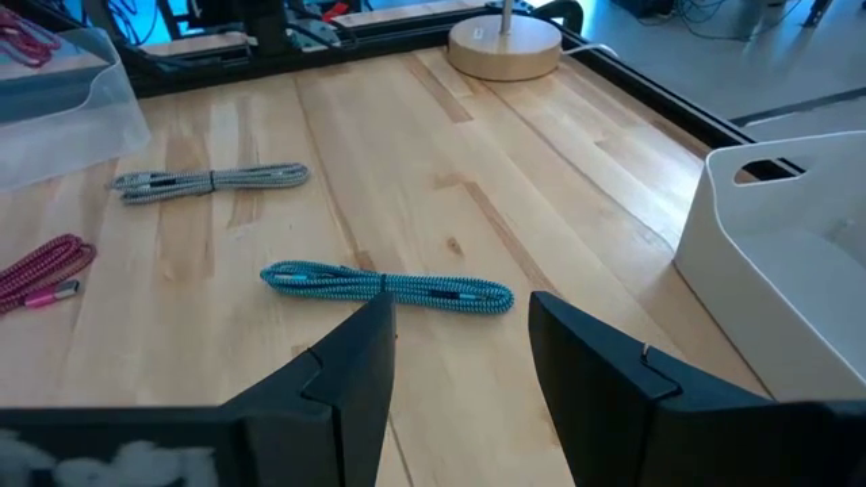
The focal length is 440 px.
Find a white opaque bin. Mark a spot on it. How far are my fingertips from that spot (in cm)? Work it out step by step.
Where the fingertips would meet: pixel (472, 316), depth ≈ 10.9 cm
White opaque bin: pixel (771, 252), depth ≈ 31.7 cm
Forward = object depth − fingertip depth = 31.7 − 10.9 = 20.8 cm
Right of the fingertips ≈ 23.9 cm
Down from the fingertips ≈ -1.0 cm
Distance = √(forward² + right² + down²) = √(20.8² + 23.9² + (-1.0)²) = 31.7 cm
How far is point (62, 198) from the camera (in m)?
0.39
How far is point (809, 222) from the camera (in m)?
0.32
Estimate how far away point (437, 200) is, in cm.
37.5
